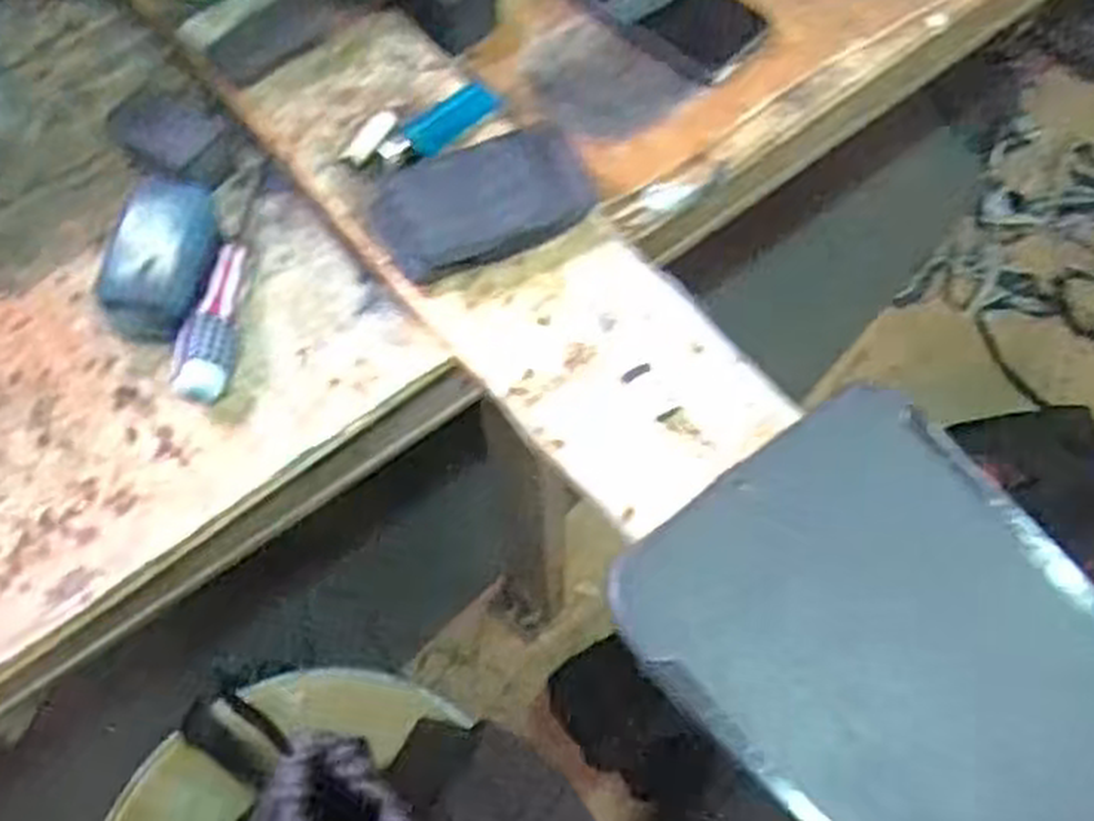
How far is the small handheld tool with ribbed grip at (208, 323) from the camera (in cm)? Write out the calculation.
Edge pixels: (227, 242), (207, 404)
Actual size: about 9.3 cm
Apparent size = sqrt((227 - 207)^2 + (404 - 242)^2) = 163 px
Focal length: about 1010 px
Distance from the camera = focal length * actual size / apparent size = 1010 * 9.3 / 163 = 57.6 cm
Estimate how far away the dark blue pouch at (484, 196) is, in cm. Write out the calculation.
Edge pixels: (375, 234), (582, 167)
Actual size: about 12.5 cm
Apparent size = sqrt((582 - 375)^2 + (234 - 167)^2) = 218 px
Distance from the camera = focal length * actual size / apparent size = 1010 * 12.5 / 218 = 57.9 cm
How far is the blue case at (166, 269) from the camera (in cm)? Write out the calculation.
Edge pixels: (189, 182), (125, 338)
Actual size: about 9.9 cm
Apparent size = sqrt((189 - 125)^2 + (338 - 182)^2) = 169 px
Distance from the camera = focal length * actual size / apparent size = 1010 * 9.9 / 169 = 59.2 cm
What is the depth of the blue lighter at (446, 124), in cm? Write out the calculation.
Edge pixels: (383, 162), (493, 91)
Actual size: about 8.3 cm
Apparent size = sqrt((493 - 383)^2 + (162 - 91)^2) = 131 px
Distance from the camera = focal length * actual size / apparent size = 1010 * 8.3 / 131 = 64.0 cm
